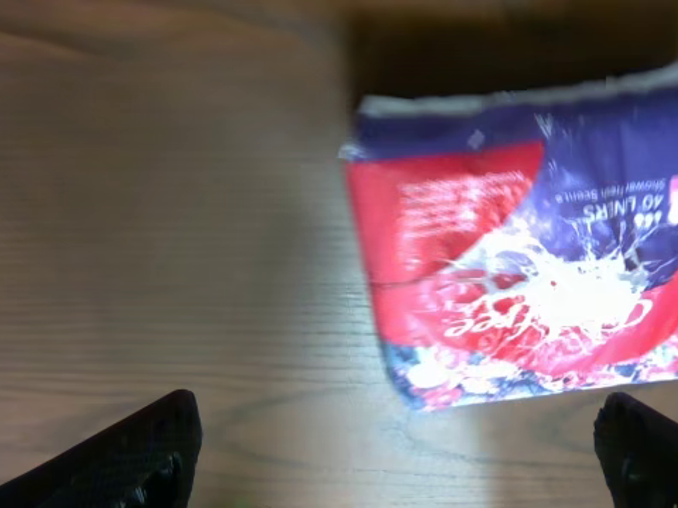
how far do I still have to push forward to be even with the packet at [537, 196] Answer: 7.1cm
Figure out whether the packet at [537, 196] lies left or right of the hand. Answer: Right
